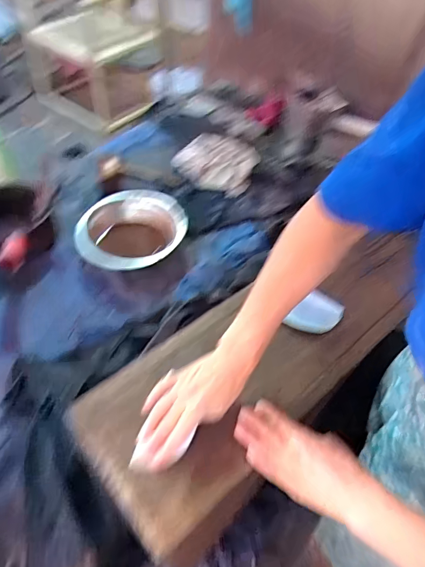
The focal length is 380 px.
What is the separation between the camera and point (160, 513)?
1.479 ft

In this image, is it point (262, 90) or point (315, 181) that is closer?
point (315, 181)

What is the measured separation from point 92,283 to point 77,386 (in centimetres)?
25.4

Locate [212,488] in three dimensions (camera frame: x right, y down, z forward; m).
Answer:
(0.000, 0.256, 0.477)

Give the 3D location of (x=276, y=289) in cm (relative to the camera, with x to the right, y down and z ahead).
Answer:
(7.6, 0.7, 45.5)

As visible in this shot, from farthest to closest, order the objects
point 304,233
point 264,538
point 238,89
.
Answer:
1. point 238,89
2. point 264,538
3. point 304,233

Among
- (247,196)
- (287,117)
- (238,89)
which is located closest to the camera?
(247,196)

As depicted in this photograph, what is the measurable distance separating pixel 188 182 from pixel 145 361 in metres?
0.679

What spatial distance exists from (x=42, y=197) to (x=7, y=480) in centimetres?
68.4

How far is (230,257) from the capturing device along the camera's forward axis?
88.2cm

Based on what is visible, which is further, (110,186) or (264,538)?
(110,186)

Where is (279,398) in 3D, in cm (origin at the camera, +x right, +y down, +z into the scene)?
(9.7, 16.8, 55.5)

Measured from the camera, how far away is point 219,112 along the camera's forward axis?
1523 millimetres

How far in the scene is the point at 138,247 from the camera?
97.7 cm

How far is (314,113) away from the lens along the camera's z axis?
4.345 feet

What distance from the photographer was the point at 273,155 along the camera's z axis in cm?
124.2

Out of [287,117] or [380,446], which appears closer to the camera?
[380,446]

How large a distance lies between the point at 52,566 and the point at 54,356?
34.4 centimetres

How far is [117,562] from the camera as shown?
1.588 ft

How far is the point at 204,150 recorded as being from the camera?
1200 millimetres

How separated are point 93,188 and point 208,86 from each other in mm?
817

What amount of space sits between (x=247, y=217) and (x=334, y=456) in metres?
0.689

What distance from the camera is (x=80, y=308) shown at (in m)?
0.818
